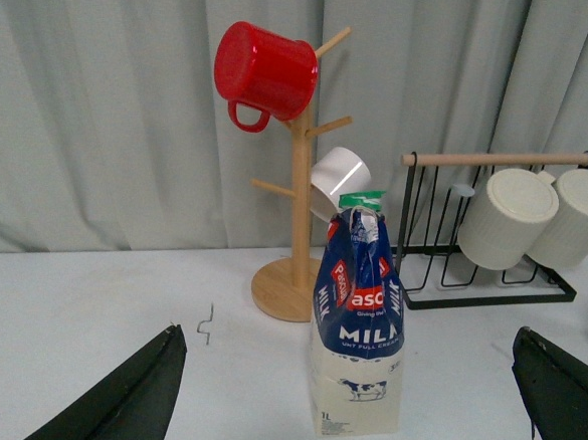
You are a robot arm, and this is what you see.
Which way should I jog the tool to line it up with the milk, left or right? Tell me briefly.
Right, no doubt.
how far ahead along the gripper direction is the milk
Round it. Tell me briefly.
13 centimeters in the pointing direction.
